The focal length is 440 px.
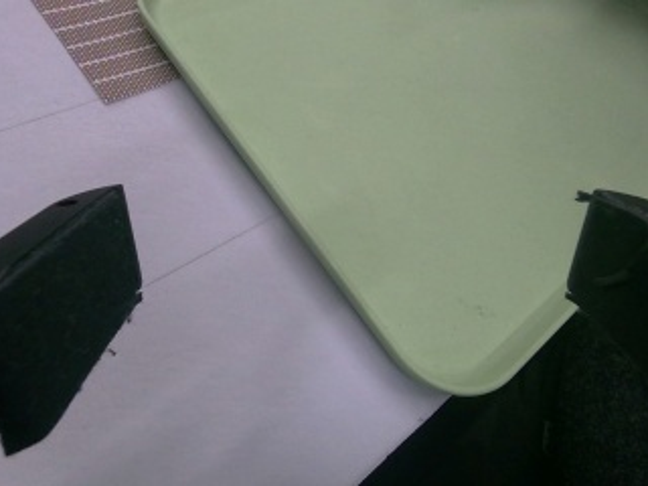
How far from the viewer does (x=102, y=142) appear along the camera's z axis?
193mm

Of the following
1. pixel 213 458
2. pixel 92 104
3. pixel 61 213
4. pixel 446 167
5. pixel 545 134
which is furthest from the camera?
pixel 545 134

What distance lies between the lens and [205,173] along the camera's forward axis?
0.199 meters

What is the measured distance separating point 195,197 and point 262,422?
0.320 feet

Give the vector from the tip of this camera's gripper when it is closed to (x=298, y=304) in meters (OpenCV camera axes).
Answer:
(-0.015, 0.030, 0.075)

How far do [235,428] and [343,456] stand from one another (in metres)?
0.041

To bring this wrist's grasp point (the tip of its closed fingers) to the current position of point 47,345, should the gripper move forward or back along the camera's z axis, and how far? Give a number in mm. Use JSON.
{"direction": "back", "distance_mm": 44}

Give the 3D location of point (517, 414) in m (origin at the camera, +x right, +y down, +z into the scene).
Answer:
(0.109, 0.096, 0.246)

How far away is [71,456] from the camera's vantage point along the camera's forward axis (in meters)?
0.142

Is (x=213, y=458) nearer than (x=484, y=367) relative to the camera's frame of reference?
Yes

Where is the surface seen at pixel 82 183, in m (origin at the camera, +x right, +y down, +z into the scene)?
(-0.101, -0.025, 0.183)

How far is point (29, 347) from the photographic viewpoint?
0.199 feet

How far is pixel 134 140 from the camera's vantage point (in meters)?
0.198

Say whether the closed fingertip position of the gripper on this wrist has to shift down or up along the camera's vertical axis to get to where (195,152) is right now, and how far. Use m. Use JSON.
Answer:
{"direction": "up", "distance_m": 0.037}

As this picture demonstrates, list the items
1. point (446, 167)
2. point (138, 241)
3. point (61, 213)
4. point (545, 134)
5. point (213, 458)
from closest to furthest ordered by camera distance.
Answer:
point (61, 213) < point (213, 458) < point (138, 241) < point (446, 167) < point (545, 134)

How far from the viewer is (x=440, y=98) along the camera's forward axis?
0.254 meters

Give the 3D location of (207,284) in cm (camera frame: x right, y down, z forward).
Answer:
(-4.7, 1.7, 17.7)

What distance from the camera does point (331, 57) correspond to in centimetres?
24.7

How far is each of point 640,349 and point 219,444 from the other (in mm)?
132

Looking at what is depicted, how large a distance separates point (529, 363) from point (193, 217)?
201 millimetres

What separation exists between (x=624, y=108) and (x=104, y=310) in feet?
1.116

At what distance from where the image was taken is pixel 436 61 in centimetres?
26.7

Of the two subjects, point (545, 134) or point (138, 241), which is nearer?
point (138, 241)

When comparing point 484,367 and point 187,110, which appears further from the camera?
point 187,110

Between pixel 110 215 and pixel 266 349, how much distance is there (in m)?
0.106

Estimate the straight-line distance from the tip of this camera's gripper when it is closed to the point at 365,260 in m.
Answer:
0.091

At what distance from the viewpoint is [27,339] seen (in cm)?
6.0
